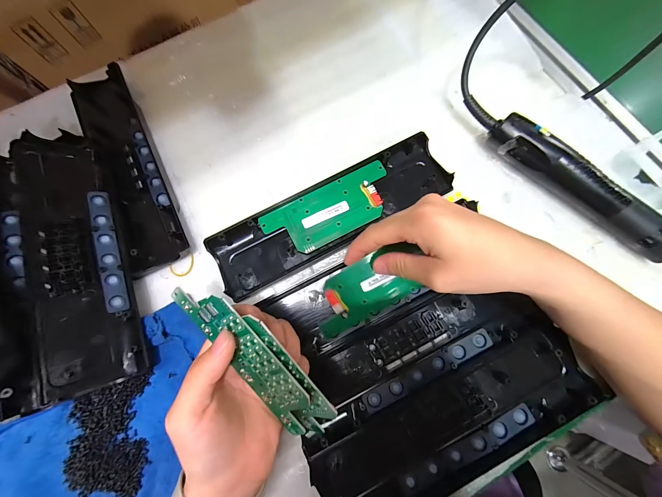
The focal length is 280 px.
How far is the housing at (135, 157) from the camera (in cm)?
30.0
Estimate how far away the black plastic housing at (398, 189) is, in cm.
28.2
